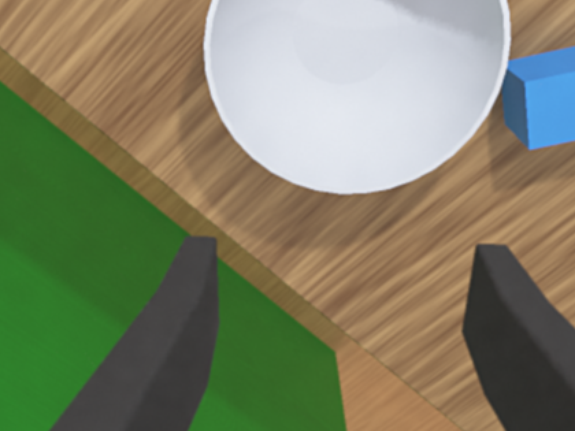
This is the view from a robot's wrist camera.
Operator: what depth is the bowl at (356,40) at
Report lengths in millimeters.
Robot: It's roughly 401 millimeters from the lens.
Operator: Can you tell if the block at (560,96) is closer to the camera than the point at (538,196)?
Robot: yes
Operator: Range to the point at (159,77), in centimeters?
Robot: Around 41.2 centimeters.
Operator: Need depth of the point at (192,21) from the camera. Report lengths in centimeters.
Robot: About 39.7 centimeters.
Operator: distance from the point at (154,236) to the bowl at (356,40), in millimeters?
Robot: Around 799 millimeters.
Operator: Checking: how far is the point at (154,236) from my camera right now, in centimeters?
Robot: Approximately 113.7 centimeters.
